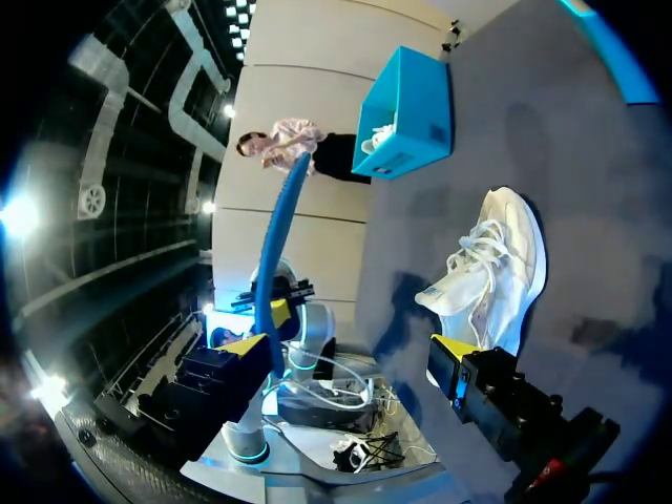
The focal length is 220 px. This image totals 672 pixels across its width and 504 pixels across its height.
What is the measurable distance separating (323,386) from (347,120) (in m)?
2.592

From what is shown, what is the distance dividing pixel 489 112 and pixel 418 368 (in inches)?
22.82

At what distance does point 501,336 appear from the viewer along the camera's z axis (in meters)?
0.208

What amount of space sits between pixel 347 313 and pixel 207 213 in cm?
494.2

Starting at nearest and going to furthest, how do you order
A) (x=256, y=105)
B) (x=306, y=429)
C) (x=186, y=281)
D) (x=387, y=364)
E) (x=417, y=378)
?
1. (x=417, y=378)
2. (x=387, y=364)
3. (x=256, y=105)
4. (x=306, y=429)
5. (x=186, y=281)

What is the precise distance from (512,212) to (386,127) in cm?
44.3

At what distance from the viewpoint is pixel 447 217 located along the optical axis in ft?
1.430

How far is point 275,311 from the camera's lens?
24.8 cm

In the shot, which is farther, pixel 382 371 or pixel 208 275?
pixel 208 275

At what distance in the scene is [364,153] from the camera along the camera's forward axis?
0.732 m

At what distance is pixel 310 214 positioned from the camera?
1906 mm

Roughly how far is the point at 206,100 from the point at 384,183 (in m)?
6.121

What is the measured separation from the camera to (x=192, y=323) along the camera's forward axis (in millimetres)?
5085

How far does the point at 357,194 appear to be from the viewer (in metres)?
1.938

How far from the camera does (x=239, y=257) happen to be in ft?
6.189

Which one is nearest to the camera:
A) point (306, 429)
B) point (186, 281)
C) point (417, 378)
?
point (417, 378)

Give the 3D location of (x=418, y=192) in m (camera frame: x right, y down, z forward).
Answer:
(0.183, -0.178, 0.563)

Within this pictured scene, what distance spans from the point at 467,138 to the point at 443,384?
0.457 m

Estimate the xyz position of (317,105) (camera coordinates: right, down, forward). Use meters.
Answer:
(-0.294, -1.347, 1.598)

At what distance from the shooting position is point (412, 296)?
0.555 meters

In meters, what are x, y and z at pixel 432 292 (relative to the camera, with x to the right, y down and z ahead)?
(0.090, 0.038, 0.231)

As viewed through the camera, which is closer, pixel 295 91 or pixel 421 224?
pixel 421 224

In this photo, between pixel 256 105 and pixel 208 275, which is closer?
pixel 256 105
